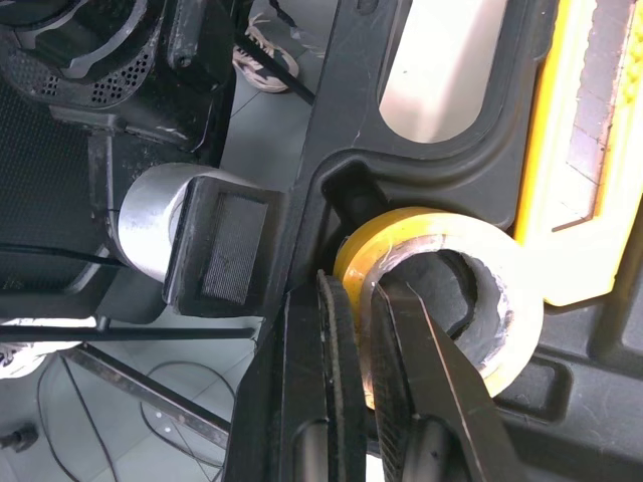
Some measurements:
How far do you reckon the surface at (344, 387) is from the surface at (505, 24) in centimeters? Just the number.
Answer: 10.2
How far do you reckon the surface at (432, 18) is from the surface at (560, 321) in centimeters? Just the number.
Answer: 9.2
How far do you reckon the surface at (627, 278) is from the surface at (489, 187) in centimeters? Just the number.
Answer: 4.0
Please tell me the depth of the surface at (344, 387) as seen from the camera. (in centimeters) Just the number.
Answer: 6.2
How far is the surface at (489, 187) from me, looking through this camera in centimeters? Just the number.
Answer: 10.0
